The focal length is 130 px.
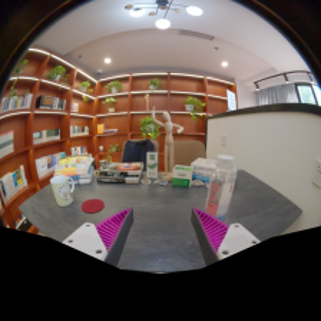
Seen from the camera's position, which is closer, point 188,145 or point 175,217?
point 175,217

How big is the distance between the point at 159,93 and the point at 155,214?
8.161ft

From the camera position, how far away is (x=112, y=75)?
2.079m

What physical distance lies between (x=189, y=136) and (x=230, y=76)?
1785 millimetres

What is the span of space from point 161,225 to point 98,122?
2.764 metres

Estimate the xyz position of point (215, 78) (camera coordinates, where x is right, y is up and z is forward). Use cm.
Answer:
(117.3, 176.3, 207.5)

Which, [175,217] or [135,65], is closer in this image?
[175,217]

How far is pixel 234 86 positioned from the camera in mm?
2080

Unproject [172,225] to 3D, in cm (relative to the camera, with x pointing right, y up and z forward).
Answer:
(3.0, -17.7, 30.2)

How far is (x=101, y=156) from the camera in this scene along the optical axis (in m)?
2.689

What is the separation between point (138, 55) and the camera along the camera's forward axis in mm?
1599

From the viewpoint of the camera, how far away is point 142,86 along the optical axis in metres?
2.292

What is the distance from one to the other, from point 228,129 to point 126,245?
104.5cm

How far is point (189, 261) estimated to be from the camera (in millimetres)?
182

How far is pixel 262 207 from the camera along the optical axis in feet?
1.033

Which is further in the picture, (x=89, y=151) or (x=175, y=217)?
(x=89, y=151)

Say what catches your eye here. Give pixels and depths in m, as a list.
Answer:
- white mug (62,188): 0.316 m
- grey table (158,215): 0.347 m
- white box (152,168): 0.618 m

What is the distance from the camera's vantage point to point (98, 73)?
2.009 m
